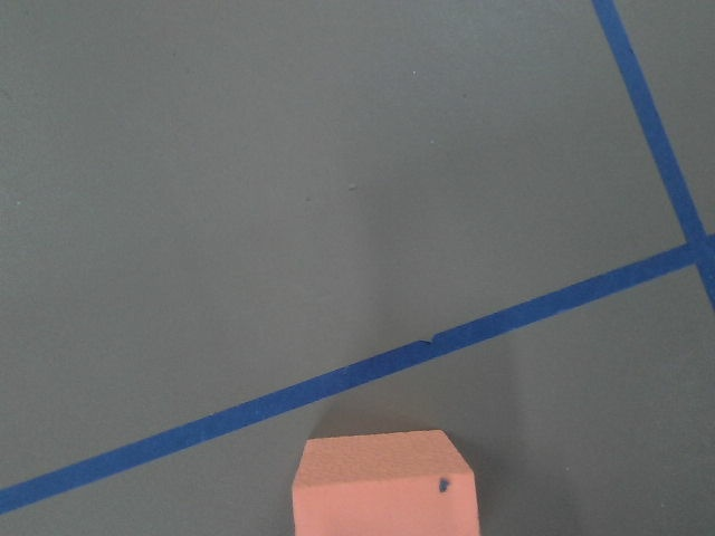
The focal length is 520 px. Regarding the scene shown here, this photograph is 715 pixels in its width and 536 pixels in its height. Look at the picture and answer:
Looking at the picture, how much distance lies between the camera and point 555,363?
23.3 centimetres

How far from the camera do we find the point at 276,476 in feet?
0.746

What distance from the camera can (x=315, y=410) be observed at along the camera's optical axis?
230 mm

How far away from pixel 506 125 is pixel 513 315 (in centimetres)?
8.8

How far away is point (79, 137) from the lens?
0.771 feet

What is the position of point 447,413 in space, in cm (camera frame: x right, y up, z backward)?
(4.0, -6.4, -23.1)

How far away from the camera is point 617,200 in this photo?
0.239 m

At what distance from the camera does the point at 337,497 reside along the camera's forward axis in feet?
0.553

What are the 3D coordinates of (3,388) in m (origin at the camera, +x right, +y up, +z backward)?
(-0.156, -0.052, -0.227)

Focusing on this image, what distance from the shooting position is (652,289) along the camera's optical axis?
23.7 centimetres

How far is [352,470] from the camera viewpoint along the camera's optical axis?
0.597 feet

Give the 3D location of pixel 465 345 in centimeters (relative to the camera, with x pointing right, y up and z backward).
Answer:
(4.8, -3.4, -23.3)

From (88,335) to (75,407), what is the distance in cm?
3.2

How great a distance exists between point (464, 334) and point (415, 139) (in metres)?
0.092

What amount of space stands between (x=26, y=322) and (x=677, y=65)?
0.322 meters

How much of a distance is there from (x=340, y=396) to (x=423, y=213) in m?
0.091

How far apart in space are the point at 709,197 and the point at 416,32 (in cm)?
15.7

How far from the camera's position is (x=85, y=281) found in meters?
0.231
